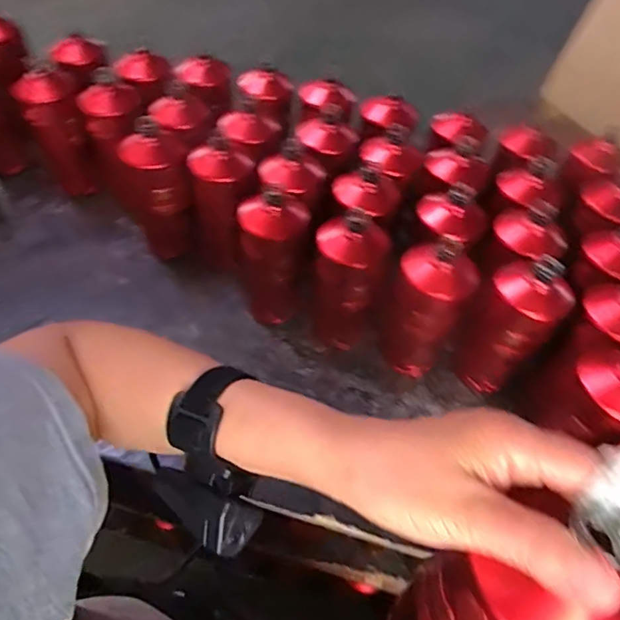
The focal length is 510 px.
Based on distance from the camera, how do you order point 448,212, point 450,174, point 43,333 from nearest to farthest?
point 43,333, point 448,212, point 450,174

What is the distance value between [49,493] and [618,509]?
242mm

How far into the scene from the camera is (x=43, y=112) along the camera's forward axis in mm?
760

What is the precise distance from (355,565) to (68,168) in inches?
30.91

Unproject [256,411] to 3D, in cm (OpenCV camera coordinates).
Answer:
(-2.8, 5.3, 26.8)

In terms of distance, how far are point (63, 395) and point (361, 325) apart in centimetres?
48.6

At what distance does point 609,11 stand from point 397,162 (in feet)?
6.78

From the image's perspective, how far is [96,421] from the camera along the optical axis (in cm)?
33.5

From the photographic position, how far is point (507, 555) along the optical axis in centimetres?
20.1

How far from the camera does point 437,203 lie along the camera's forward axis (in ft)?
2.13

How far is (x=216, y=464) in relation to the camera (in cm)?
29.2

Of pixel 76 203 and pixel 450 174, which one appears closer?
pixel 450 174

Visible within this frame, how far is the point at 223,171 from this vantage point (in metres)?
0.67

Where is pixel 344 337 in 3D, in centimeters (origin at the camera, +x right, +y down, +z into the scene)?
(4.9, 3.9, 72.3)

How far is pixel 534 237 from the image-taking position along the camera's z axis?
0.64 metres

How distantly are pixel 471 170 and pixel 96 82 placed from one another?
1.802 feet

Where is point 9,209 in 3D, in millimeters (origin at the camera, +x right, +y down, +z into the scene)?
(-521, -173, 889)

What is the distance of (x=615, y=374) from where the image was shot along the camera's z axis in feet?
1.64

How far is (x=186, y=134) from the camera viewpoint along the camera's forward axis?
2.353 ft

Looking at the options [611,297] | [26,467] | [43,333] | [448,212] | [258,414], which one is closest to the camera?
[26,467]

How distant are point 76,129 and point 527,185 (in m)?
0.67

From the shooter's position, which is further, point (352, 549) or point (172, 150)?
point (352, 549)

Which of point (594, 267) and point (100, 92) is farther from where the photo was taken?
point (100, 92)
